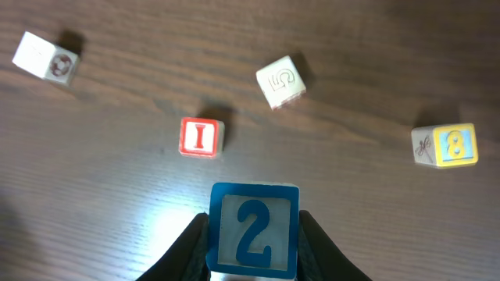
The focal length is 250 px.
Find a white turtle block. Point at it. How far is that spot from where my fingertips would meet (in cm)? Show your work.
Where the fingertips would meet: at (247, 232), depth ~ 9.5 cm
White turtle block: at (48, 61), depth ~ 21.6 cm
Forward = object depth - fingertip depth = 21.6 - 9.5 = 12.1 cm
Right of the fingertips ~ -17.2 cm
Down from the fingertips ~ -10.2 cm
Straight-line distance = sqrt(forward**2 + right**2 + down**2) = sqrt(12.1**2 + (-17.2)**2 + (-10.2)**2) = 23.4 cm
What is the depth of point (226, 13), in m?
0.233
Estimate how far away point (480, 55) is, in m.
0.216
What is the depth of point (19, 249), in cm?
25.2
